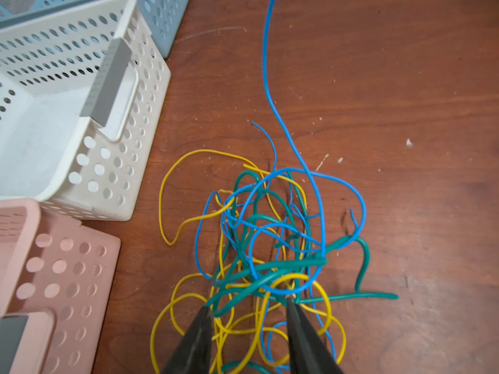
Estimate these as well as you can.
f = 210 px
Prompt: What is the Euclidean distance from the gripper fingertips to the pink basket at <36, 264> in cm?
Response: 14.0

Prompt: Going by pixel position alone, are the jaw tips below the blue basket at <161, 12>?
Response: yes

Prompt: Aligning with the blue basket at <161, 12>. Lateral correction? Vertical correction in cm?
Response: 11.3 left / 15.8 up

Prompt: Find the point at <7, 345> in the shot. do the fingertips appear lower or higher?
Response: higher

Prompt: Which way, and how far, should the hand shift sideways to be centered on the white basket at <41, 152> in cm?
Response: 28.6 left

